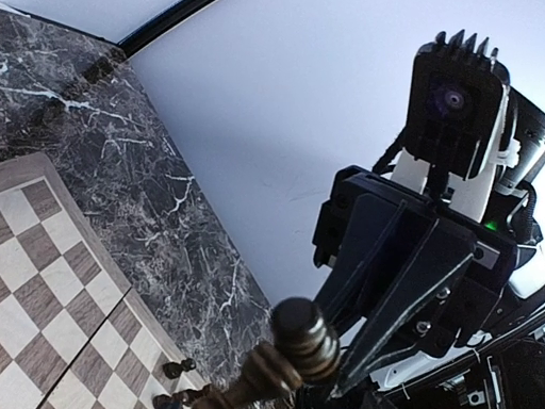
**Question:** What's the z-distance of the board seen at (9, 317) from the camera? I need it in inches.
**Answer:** 6.7 inches from the camera.

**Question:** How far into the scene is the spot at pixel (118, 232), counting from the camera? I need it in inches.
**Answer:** 14.4 inches from the camera.

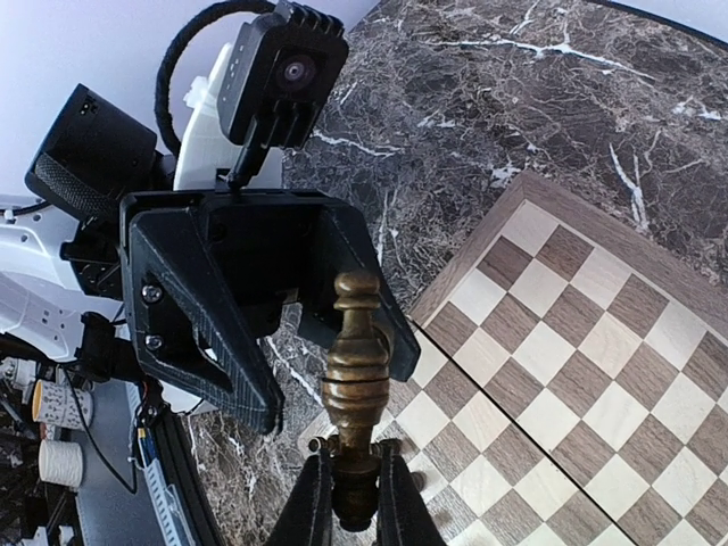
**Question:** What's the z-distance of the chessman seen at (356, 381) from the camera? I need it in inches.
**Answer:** 3.4 inches from the camera.

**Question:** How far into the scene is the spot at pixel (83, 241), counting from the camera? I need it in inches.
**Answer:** 8.8 inches from the camera.

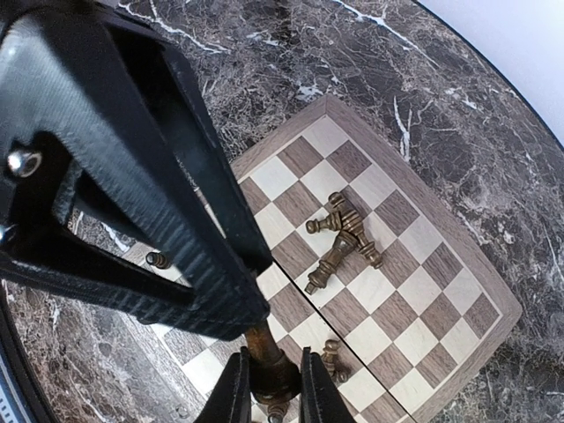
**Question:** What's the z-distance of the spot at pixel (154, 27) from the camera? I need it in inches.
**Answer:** 14.2 inches from the camera.

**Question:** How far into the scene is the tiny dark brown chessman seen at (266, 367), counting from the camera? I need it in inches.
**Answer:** 3.2 inches from the camera.

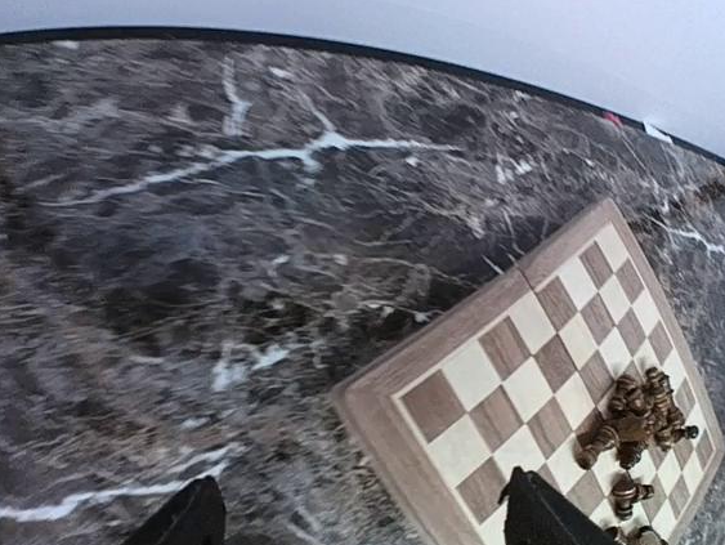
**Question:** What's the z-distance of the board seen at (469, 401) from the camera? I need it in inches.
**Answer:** 9.4 inches from the camera.

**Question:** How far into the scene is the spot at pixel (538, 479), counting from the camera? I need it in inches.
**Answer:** 3.3 inches from the camera.

